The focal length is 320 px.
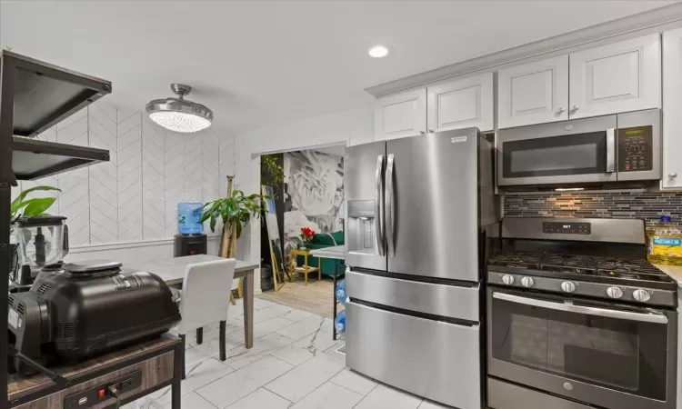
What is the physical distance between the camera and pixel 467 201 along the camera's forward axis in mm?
2006

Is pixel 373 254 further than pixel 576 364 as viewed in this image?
Yes

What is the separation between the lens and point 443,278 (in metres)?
2.10

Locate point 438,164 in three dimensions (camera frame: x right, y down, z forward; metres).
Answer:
(0.64, -0.26, 2.11)

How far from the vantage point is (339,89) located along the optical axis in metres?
3.01

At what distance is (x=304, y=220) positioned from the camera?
624cm

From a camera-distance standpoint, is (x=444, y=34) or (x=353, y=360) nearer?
(x=444, y=34)

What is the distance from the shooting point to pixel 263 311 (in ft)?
13.3

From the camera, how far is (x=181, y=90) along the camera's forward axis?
9.64 ft

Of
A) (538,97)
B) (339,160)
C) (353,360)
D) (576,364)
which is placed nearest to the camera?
(576,364)

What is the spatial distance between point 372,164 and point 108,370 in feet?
6.16

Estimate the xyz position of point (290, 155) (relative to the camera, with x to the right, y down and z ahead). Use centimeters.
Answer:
(-94, -90, 600)

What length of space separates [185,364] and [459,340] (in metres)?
2.17

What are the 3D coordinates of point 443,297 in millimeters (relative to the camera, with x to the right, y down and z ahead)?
(658, 600, 2084)

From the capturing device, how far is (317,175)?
6570 millimetres

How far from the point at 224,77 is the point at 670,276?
10.5 feet

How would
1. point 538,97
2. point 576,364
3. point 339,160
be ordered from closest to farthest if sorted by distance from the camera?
point 576,364 < point 538,97 < point 339,160

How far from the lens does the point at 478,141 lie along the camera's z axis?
2.01 metres

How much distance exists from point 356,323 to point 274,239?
315 cm

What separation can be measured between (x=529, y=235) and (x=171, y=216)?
4075 millimetres

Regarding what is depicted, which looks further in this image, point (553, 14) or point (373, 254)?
point (373, 254)

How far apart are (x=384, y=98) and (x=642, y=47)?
165 centimetres

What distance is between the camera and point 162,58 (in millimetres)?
2398
